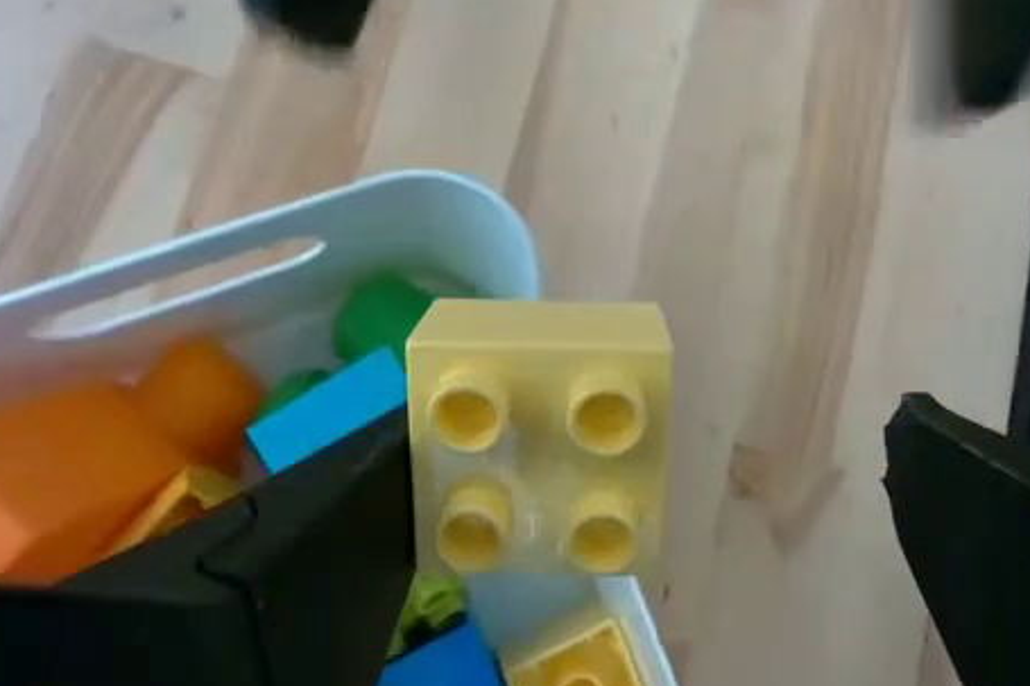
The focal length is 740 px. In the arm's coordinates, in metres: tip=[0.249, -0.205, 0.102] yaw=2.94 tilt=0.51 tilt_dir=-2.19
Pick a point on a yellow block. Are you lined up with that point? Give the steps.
Yellow block: at (537, 440)
Spot straight below the gripper: (542, 405)
Error right in the picture ≈ -0.020 m
Error up in the picture ≈ 0.000 m
Picture right, in the arm's axes = (cos(yaw), sin(yaw)) = (cos(2.94), sin(2.94)) = (-0.980, 0.200)
Picture up, in the arm's axes = (-sin(yaw), cos(yaw)) = (-0.200, -0.980)
Move = error right × picture right + error up × picture up = -0.020 × (-0.980, 0.200) + 0.000 × (-0.200, -0.980) = (0.020, -0.004) m
Target = tip + move = (0.249, -0.205) + (0.020, -0.004) = (0.269, -0.209) m
Length of the move = √(0.020² + (-0.004)²) = 0.02040 m
Lined up (within 0.02 m)? 0.02040 ≥ 0.02, so no
